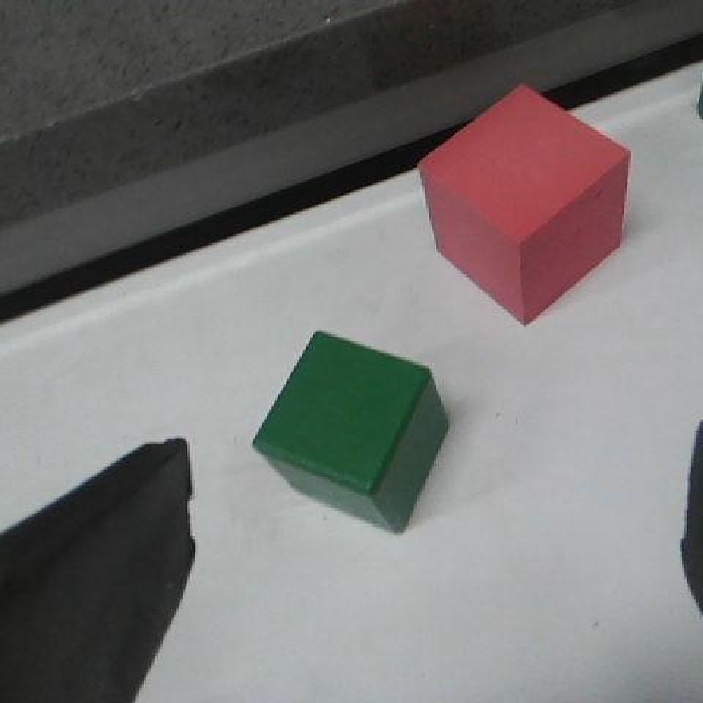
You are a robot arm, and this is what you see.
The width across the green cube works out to 65 mm.
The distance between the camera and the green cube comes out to 246 mm.
